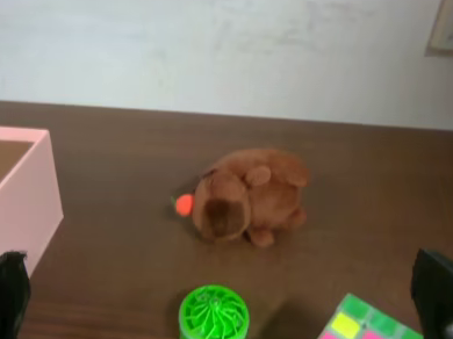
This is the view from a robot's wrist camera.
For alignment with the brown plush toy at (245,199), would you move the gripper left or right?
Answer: Should be right.
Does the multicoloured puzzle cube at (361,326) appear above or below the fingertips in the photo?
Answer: The multicoloured puzzle cube at (361,326) appears below the fingertips in the photo.
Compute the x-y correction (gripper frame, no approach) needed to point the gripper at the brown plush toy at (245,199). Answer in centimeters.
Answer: Move the gripper 3.1 centimeters right and 12.9 centimeters down.
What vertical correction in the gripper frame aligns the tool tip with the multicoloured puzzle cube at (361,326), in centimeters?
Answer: Shift 14.1 centimeters down.
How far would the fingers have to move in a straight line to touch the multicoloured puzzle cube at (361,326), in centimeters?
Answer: Approximately 19.6 centimeters.
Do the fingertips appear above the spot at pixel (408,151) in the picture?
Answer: No.
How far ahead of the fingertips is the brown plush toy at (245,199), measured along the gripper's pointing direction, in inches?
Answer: 8.8 inches in the pointing direction.
